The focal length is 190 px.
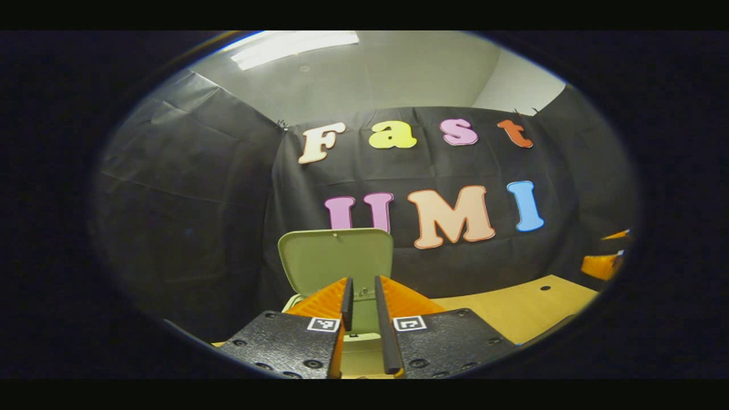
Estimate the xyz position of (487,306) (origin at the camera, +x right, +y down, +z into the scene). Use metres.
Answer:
(0.516, 0.476, 0.510)

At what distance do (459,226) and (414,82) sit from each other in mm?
1963

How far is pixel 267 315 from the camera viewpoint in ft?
0.220

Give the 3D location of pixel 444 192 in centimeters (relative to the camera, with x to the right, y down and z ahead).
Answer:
(33.1, -6.9, 68.9)

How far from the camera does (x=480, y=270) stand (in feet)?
2.033

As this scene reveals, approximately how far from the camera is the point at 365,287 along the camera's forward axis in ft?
1.076

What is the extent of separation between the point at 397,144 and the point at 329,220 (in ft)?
1.727

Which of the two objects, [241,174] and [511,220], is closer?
[511,220]

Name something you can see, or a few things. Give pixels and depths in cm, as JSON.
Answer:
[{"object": "raised lid", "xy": [336, 259], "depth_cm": 31.5}]

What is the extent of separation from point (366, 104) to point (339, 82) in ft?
1.602

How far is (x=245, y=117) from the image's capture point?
72.0cm

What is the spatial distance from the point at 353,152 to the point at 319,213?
1.252ft

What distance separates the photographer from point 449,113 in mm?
836

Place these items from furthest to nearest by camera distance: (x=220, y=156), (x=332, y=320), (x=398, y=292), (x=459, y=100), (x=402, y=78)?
(x=459, y=100) > (x=402, y=78) > (x=220, y=156) > (x=398, y=292) > (x=332, y=320)

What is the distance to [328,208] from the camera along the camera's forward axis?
31.48 inches

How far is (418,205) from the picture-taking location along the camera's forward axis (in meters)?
0.702

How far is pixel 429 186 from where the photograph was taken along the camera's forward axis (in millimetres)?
714

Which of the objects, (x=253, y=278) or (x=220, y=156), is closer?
(x=220, y=156)
